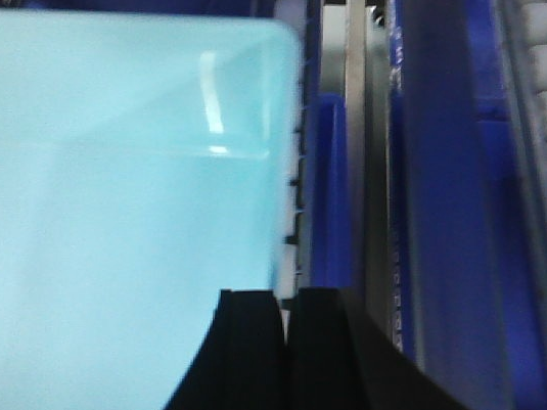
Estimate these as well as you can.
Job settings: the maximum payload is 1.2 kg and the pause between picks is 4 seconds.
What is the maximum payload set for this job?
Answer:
The maximum payload is 1.2 kg.
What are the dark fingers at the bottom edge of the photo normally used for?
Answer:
They are used to grip and pick up objects.
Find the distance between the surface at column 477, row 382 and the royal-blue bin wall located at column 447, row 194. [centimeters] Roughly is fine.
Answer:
approximately 9 centimetres
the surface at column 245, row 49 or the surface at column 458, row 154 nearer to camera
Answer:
the surface at column 245, row 49
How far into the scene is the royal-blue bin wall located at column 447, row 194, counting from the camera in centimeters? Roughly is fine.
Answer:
approximately 27 centimetres
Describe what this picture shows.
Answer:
A blurry close-up shows a pale turquoise tub-like object on the left, blue surfaces and metallic-looking strips on the right, and dark gripper fingers at the bottom.
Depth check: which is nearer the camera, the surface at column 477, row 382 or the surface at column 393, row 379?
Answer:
the surface at column 393, row 379
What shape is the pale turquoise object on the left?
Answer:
Roughly rectangular with a rounded corner
